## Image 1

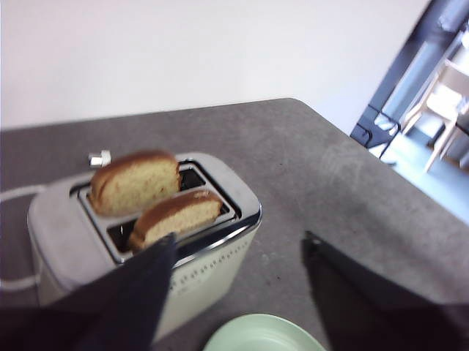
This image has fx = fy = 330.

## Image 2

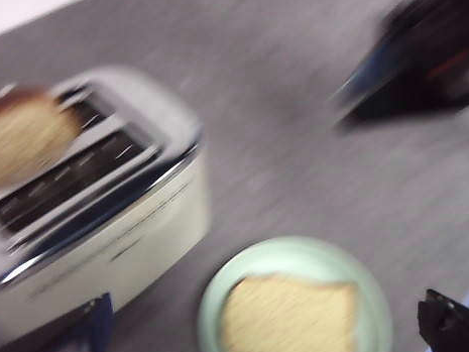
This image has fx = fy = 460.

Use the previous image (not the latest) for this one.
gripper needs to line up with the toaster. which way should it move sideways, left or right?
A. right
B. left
B.

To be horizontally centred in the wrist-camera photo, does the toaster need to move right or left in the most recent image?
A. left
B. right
B.

